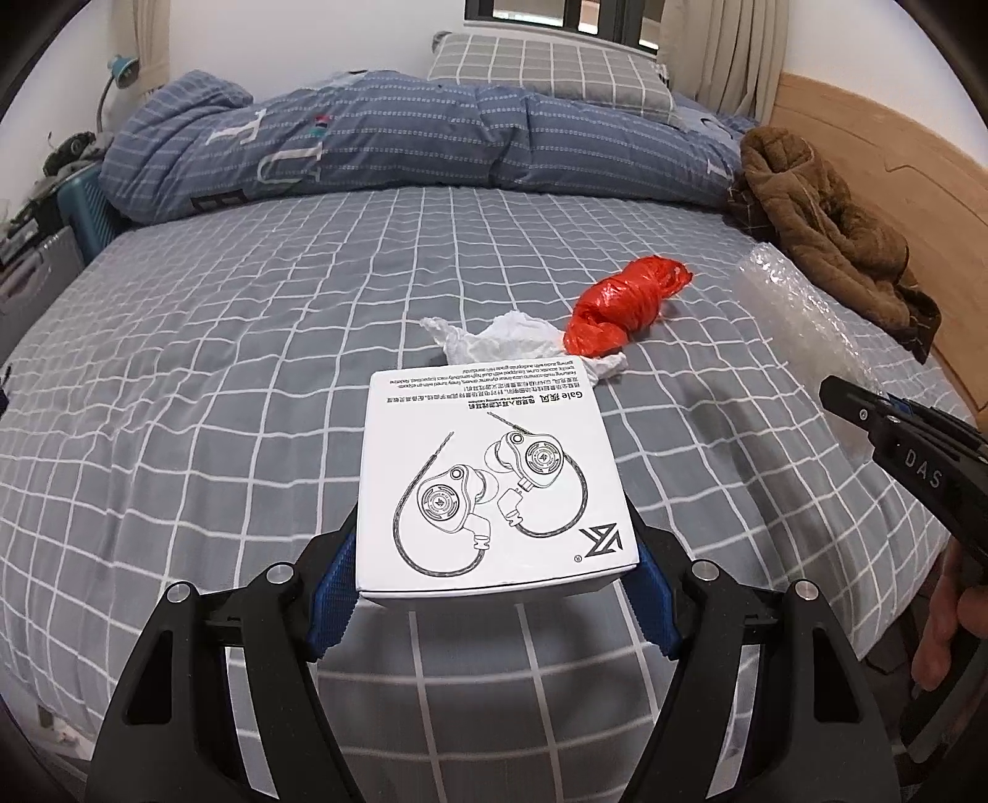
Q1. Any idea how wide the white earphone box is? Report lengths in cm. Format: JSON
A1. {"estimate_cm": 6.9}

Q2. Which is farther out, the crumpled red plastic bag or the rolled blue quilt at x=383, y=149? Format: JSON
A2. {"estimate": "rolled blue quilt"}

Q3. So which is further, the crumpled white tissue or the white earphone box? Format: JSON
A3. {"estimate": "crumpled white tissue"}

